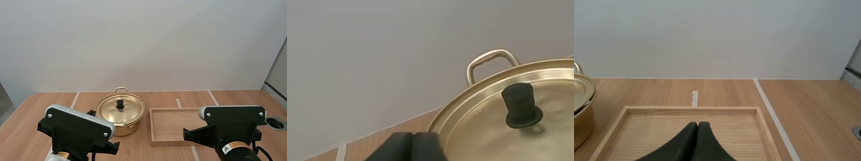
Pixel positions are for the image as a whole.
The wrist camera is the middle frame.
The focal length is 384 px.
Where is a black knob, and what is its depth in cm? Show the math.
Pixel: (522, 105)
Endpoints: (518, 82), (525, 128)
Size in pixels = sqrt((525 - 518)^2 + (128 - 82)^2) = 47 px
Actual size ≈ 3.3 cm
Depth = focal length * actual size / size in pixels = 384 * 3.3 / 47 = 27.0 cm
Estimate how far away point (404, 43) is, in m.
0.460
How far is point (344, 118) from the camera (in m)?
0.489
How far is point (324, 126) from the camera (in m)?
0.490
